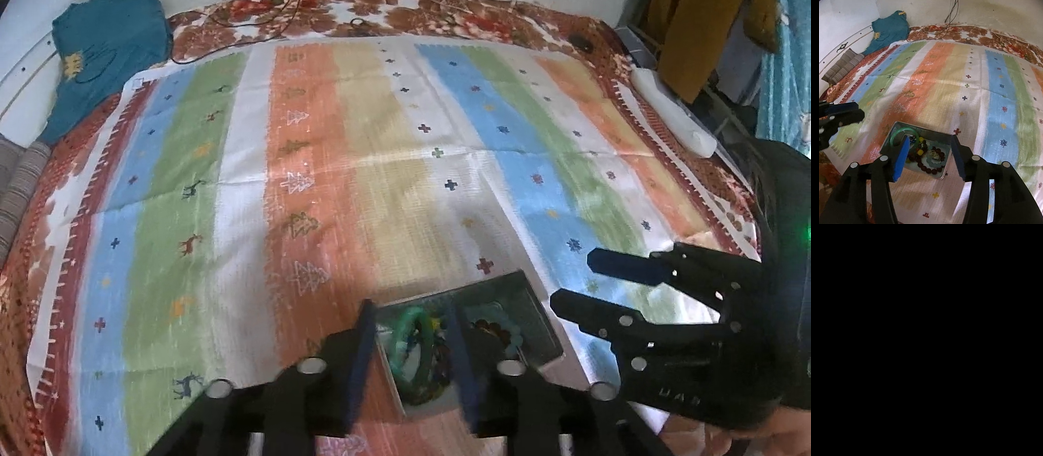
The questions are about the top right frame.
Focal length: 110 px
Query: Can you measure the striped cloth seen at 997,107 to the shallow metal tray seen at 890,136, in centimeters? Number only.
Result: 31.8
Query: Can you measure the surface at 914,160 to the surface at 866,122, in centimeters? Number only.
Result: 21.5
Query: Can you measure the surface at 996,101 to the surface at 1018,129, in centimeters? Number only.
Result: 11.8
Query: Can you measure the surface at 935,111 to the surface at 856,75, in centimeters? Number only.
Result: 59.2
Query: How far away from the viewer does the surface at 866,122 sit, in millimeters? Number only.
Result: 317
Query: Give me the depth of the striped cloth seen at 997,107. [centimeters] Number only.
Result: 29.0
